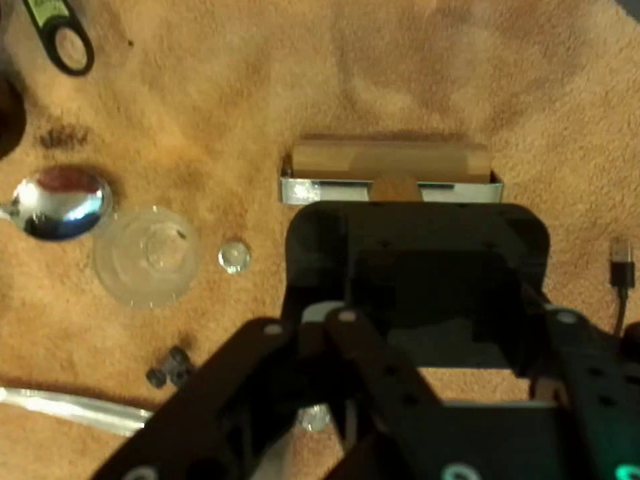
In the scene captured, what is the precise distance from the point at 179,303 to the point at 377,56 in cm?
20.1

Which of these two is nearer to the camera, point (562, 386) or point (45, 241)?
point (562, 386)

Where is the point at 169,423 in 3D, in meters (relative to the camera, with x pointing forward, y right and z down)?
(0.088, -0.027, 0.033)

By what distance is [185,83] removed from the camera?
0.307 m

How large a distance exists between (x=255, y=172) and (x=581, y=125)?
0.220m

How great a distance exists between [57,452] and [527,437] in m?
0.310

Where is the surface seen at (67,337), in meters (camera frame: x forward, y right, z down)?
(0.305, -0.154, 0.060)

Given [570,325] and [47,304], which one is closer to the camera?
[570,325]

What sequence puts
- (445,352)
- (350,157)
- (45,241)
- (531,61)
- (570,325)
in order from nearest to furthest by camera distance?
(570,325) → (445,352) → (350,157) → (45,241) → (531,61)

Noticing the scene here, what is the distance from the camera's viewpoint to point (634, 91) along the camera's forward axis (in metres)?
0.327

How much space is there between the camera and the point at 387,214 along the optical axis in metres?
0.168

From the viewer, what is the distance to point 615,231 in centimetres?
32.9

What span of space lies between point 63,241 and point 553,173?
31.5 centimetres

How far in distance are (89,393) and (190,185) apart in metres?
0.142

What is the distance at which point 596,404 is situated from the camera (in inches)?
3.36

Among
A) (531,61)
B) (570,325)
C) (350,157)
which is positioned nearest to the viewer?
(570,325)

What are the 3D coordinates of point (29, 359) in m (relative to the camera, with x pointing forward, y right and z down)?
(0.302, -0.175, 0.072)

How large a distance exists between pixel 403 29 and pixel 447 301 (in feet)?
0.749

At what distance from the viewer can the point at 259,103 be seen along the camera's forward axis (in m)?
0.310

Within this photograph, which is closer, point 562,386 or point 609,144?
point 562,386

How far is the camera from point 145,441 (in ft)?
0.277

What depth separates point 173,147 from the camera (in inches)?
12.09

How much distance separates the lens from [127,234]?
1.000ft
